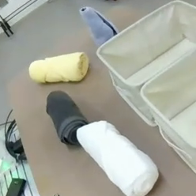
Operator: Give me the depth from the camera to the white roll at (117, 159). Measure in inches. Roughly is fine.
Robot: Roughly 23 inches.
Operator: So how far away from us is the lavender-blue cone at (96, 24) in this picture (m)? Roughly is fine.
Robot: 0.87 metres, roughly.
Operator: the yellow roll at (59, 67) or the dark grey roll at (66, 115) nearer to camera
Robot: The dark grey roll, by the look of it.
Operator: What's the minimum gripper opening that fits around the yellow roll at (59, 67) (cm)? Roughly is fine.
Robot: The yellow roll at (59, 67): about 9 centimetres.
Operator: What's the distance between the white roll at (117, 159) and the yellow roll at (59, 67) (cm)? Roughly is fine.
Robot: 46 centimetres
